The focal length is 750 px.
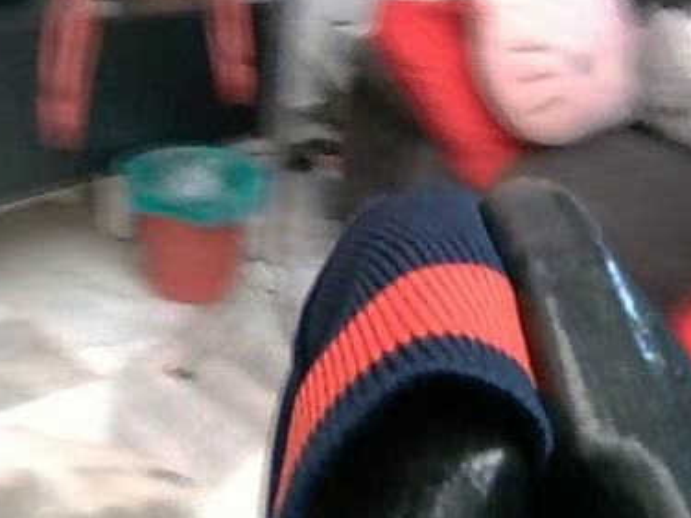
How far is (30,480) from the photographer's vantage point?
1096 millimetres

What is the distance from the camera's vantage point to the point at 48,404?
4.048 ft

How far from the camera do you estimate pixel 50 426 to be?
1.190 m

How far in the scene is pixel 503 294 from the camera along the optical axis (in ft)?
0.220

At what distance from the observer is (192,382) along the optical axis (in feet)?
4.280

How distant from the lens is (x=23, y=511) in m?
1.049

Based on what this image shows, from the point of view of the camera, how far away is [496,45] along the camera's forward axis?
120.1cm

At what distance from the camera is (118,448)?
3.819 ft

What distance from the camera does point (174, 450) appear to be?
3.836 ft
